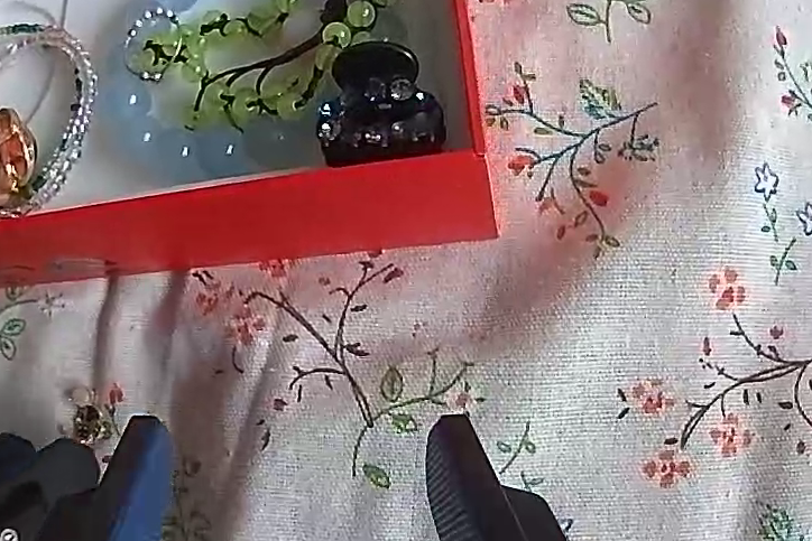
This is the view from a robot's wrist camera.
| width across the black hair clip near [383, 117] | 0.021 m |
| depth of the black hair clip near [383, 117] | 0.125 m |
